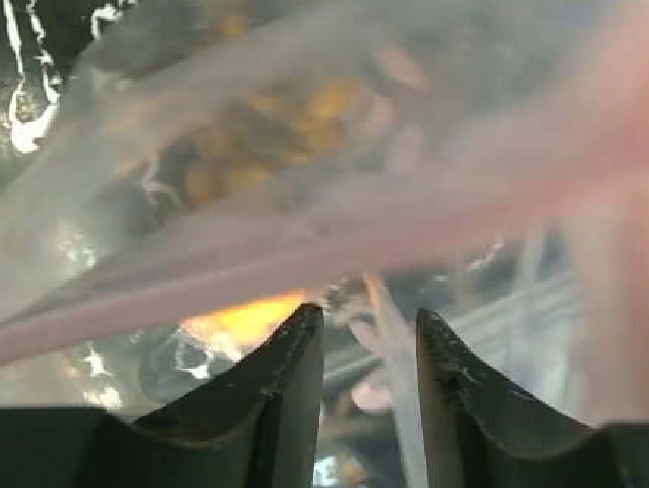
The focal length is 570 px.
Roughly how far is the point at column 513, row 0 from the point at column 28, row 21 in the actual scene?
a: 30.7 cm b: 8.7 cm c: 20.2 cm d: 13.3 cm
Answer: a: 30.7 cm
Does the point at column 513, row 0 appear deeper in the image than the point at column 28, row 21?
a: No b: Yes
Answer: b: Yes
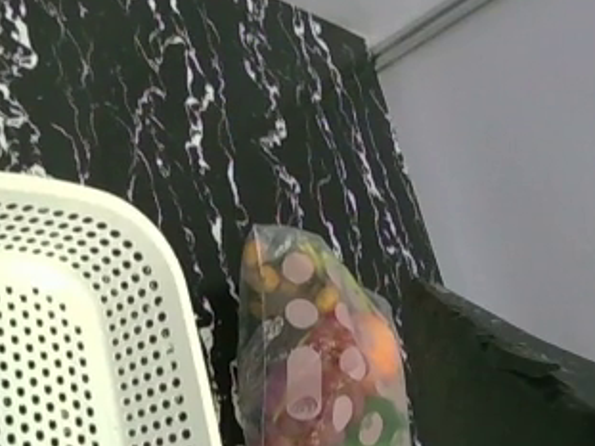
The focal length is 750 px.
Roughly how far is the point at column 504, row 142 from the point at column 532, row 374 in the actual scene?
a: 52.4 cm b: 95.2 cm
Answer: b: 95.2 cm
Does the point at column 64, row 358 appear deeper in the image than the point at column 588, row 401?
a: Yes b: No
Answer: a: Yes
